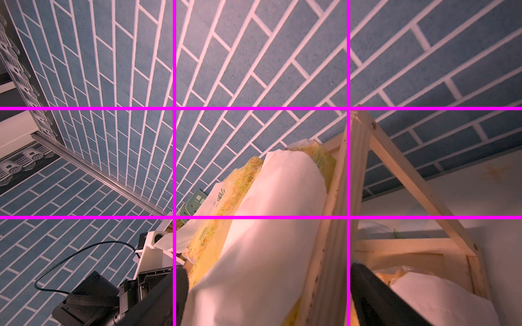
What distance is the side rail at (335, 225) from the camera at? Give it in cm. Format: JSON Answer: {"result_cm": 10.2}
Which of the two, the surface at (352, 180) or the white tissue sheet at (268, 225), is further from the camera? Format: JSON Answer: {"result": "surface at (352, 180)"}
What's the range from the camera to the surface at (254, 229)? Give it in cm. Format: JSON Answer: {"result_cm": 10.2}
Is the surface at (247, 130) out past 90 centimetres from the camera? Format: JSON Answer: {"result": false}
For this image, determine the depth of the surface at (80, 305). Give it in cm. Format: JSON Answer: {"result_cm": 30.6}
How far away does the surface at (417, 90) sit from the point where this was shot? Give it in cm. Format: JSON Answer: {"result_cm": 26.4}
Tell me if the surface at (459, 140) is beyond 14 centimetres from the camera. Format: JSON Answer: {"result": true}
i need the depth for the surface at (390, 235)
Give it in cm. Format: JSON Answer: {"result_cm": 31.2}
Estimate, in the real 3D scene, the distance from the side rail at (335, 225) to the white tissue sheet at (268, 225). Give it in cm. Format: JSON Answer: {"result_cm": 3.8}
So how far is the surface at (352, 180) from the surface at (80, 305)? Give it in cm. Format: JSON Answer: {"result_cm": 46.0}
